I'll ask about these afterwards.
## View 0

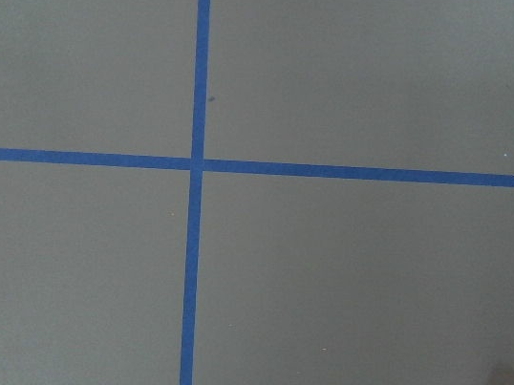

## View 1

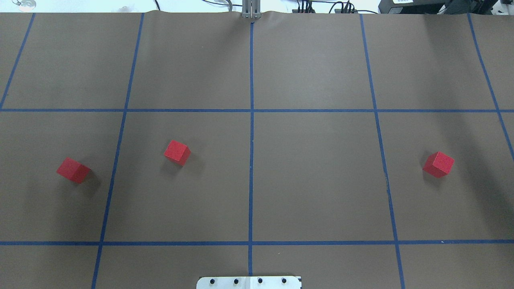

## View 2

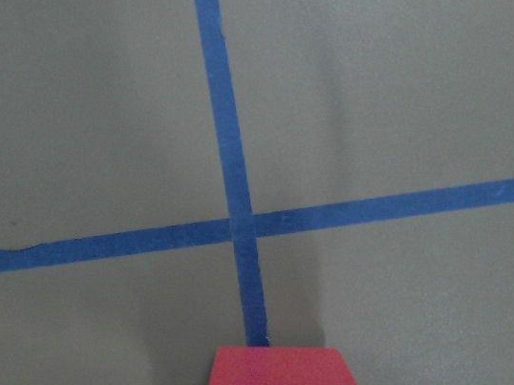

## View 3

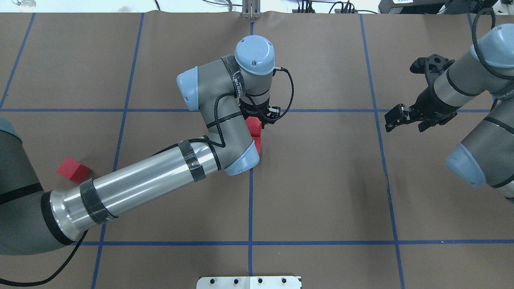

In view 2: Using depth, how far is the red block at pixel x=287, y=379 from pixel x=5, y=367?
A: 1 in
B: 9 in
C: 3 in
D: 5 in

D

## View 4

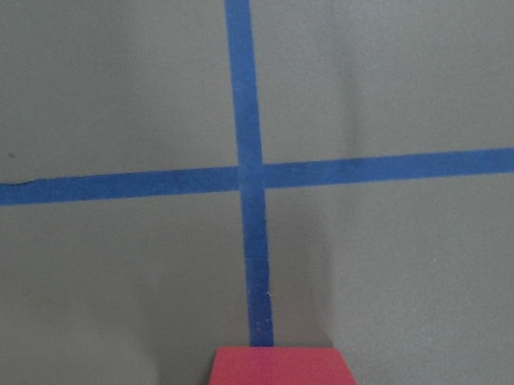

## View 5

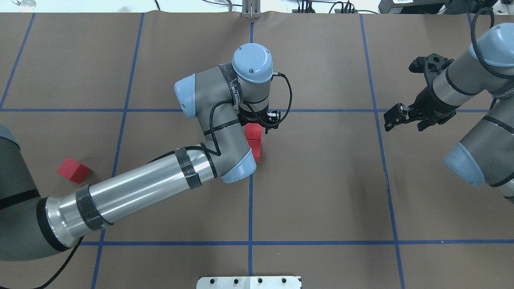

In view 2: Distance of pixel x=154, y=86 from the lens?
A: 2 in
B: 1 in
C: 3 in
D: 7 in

D

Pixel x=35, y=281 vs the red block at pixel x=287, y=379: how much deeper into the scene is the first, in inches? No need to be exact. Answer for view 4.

1 in.

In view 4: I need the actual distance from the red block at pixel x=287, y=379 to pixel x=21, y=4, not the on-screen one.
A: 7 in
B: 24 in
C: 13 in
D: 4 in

A

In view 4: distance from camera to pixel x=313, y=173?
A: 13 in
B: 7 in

B

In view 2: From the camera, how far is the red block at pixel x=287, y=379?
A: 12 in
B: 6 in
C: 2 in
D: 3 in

B

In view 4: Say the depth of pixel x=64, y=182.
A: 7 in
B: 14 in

A

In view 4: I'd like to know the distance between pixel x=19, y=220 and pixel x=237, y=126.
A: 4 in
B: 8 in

A

